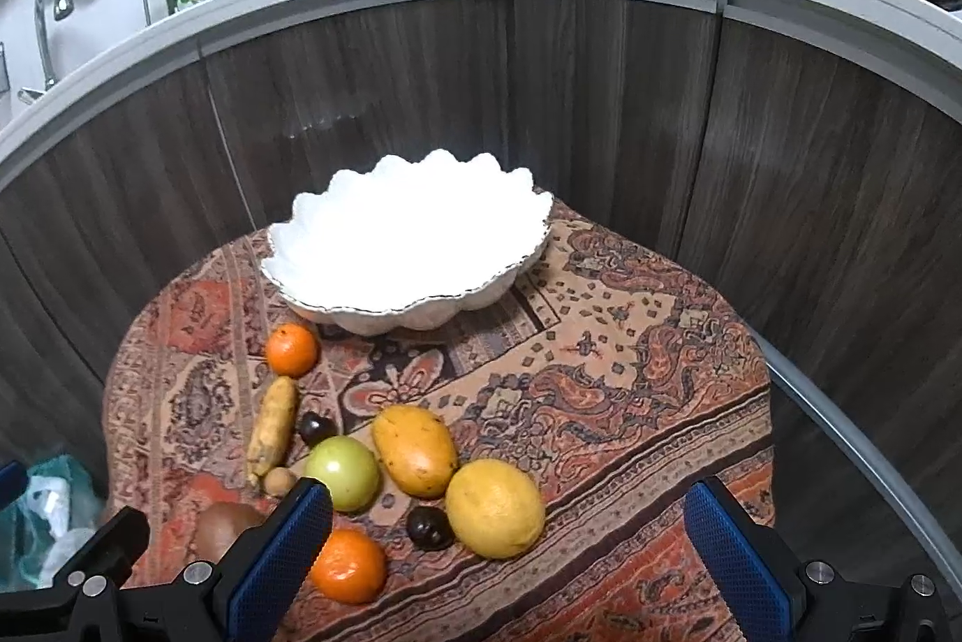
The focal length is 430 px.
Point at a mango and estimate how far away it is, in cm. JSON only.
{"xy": [415, 448], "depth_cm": 26.1}
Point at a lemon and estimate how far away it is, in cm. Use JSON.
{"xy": [495, 508], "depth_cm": 21.7}
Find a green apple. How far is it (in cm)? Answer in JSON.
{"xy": [343, 473], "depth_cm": 24.3}
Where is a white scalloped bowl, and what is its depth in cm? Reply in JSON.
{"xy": [408, 251], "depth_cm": 44.8}
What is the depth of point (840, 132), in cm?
23.7
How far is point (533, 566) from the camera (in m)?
0.24
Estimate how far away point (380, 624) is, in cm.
21.2
